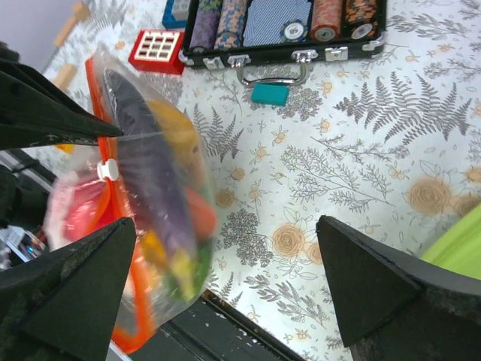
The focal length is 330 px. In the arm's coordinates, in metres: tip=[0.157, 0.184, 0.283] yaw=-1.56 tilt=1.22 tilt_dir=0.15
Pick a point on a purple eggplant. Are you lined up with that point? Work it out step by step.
Purple eggplant: pixel (154, 186)
Spot straight below the gripper: (308, 266)
Gap right in the picture ≈ -0.079 m
Gap up in the picture ≈ 0.045 m
Picture right, in the arm's axes = (cos(yaw), sin(yaw)) = (cos(-1.56), sin(-1.56)) = (0.011, -1.000)
Picture up, in the arm's axes = (-sin(yaw), cos(yaw)) = (1.000, 0.011)
Move = gap right × picture right + gap up × picture up = -0.079 × (0.011, -1.000) + 0.045 × (1.000, 0.011) = (0.044, 0.079) m
Target = tip + move = (0.157, 0.184) + (0.044, 0.079) = (0.201, 0.263) m
Distance to move = √(0.044² + 0.079²) = 0.090 m
Lined up (within 0.02 m)? 0.090 ≥ 0.02, so no
